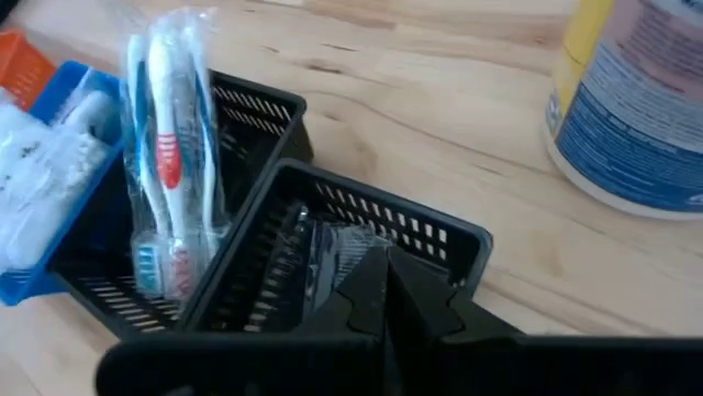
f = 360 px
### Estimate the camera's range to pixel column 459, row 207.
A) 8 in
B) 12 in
A

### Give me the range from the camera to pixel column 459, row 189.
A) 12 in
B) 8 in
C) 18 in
B

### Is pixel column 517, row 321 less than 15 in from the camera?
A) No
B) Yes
B

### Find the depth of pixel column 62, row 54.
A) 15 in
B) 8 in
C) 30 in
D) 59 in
A

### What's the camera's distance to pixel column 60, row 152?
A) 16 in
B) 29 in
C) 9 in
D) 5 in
C

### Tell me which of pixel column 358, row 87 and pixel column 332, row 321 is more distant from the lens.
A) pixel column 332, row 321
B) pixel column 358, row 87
B

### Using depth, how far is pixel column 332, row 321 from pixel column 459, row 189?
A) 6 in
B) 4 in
A

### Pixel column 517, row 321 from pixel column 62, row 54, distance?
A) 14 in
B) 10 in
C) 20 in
C

